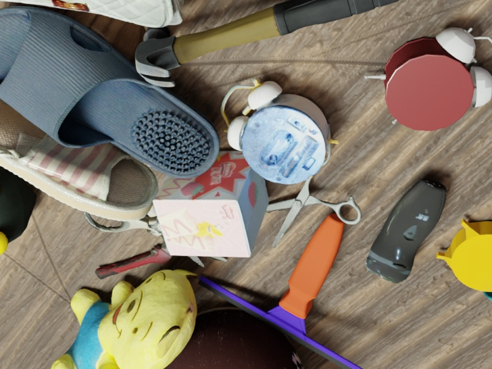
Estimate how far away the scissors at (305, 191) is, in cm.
70.1
